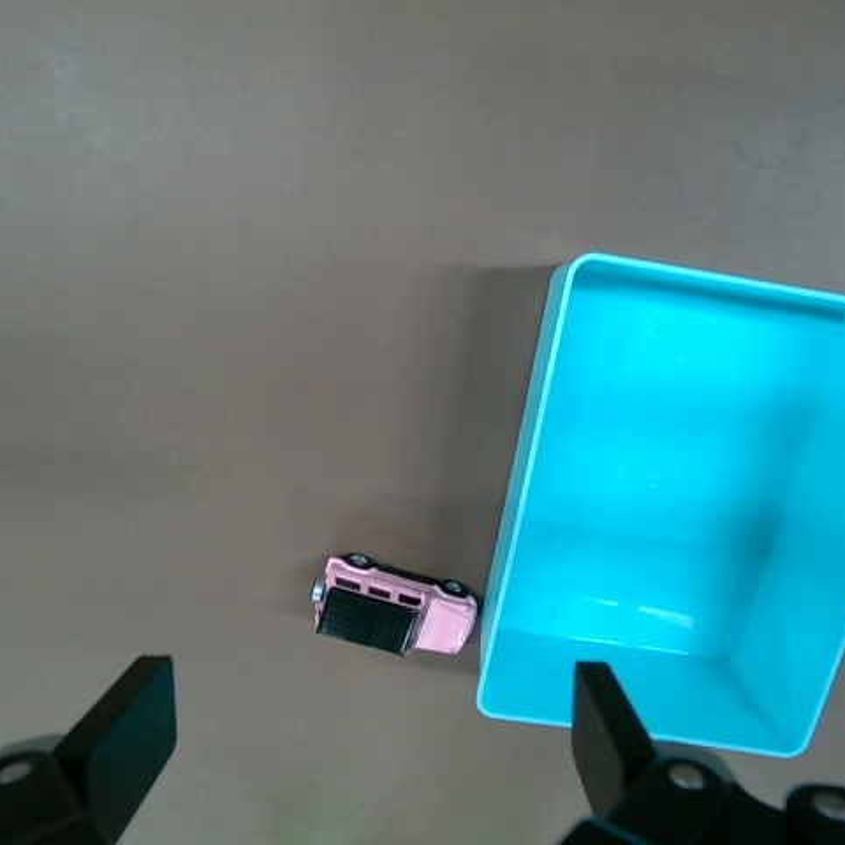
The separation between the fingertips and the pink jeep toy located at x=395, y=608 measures 36.7 centimetres.
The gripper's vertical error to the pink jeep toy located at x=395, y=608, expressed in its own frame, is 12.1 centimetres down.
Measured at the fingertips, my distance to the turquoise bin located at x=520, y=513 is 26.7 centimetres.
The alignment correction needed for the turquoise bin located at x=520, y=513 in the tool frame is 7.2 centimetres right and 2.4 centimetres down.
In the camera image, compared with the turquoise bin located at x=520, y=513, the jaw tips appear lower.
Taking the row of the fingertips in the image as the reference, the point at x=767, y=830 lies below it.
